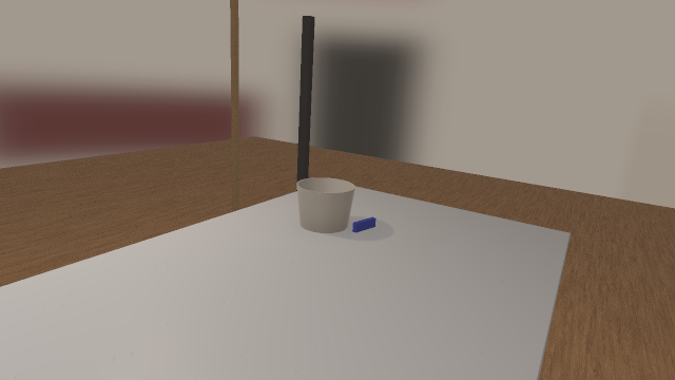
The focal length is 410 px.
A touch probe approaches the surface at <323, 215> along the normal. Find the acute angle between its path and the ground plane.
Approximately 7°
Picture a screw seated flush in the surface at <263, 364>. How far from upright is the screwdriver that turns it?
Approximately 0°
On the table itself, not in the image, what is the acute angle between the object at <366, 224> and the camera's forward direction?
Approximately 45°
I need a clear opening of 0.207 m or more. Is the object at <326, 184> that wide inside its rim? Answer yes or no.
No
